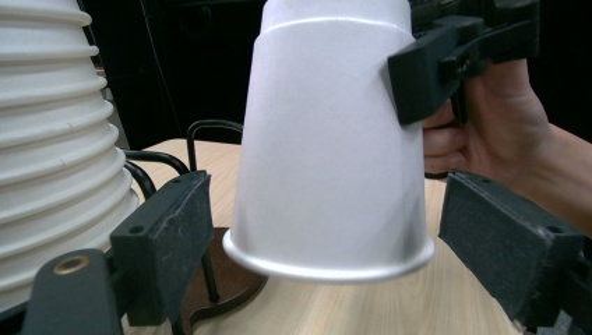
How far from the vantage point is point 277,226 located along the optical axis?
10.3 cm

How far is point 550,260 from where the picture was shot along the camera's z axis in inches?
2.41

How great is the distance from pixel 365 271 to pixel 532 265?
0.046 meters

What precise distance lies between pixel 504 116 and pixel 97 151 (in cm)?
21.5

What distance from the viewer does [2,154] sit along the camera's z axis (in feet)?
0.320

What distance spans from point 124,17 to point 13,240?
4.774 ft

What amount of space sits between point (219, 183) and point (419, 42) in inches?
15.37

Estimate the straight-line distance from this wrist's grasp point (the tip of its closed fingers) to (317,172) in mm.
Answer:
16

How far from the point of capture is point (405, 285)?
254mm

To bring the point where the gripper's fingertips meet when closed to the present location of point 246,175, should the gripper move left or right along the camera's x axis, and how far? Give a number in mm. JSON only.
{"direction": "left", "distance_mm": 28}

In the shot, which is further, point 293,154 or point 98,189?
point 98,189

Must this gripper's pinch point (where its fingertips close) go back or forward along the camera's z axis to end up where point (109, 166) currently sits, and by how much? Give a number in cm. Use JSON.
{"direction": "forward", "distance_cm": 2.0}

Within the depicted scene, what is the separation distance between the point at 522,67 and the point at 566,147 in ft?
0.240

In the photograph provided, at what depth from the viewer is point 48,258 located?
4.48 inches

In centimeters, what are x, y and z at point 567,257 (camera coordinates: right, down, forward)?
(5.5, 1.8, 6.1)

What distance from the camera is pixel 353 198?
9.8 centimetres

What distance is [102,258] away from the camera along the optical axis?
6.2cm

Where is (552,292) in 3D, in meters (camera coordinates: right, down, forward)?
(0.054, 0.026, 0.064)

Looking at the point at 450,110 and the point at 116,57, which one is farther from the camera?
the point at 116,57

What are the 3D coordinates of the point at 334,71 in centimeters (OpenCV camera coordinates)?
(1.2, -3.0, 9.6)

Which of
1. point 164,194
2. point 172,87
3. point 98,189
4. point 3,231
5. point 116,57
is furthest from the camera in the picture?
point 172,87

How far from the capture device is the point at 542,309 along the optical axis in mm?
65

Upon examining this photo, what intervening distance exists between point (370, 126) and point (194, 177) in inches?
2.28

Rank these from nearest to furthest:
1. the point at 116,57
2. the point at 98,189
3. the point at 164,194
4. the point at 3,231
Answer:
the point at 164,194 < the point at 3,231 < the point at 98,189 < the point at 116,57

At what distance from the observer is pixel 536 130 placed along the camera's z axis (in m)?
0.182

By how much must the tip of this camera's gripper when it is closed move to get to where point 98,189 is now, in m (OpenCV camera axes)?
(-0.092, 0.001, 0.012)

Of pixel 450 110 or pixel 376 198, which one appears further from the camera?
pixel 450 110
